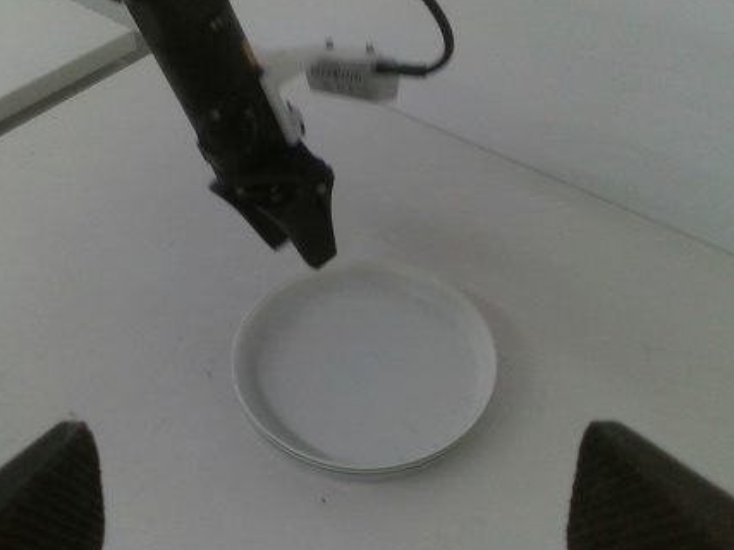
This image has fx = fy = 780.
Taking the spot at pixel (487, 442) as the closer one, how much farther is the spot at pixel (542, 36) (cm)? Reply in plain English. Answer: The additional distance from the camera to the spot at pixel (542, 36), beyond the spot at pixel (487, 442), is 11.4 centimetres.
In this picture, how far from the camera is the spot at pixel (306, 380) (cm)? Reply in plain English. Answer: From the viewpoint of this photo, the spot at pixel (306, 380) is 56.6 centimetres away.
Say the depth of the spot at pixel (642, 47). In cm, please. Reply in plain English. Answer: The z-distance from the camera to the spot at pixel (642, 47) is 61.2 centimetres.
please estimate depth for the spot at pixel (160, 131)
In cm, please. Reply in plain English. Answer: Measured from the camera, the spot at pixel (160, 131) is 76.7 centimetres away.
Is the spot at pixel (485, 461) or is the spot at pixel (561, 150) the farther one from the camera? Reply in plain English. Answer: Of the two, the spot at pixel (485, 461) and the spot at pixel (561, 150), the farther is the spot at pixel (561, 150).
how far apart the spot at pixel (487, 442) and the spot at pixel (561, 150)
In cm, please. Reply in plain English. Answer: distance from the spot at pixel (487, 442) to the spot at pixel (561, 150) is roughly 29.7 centimetres
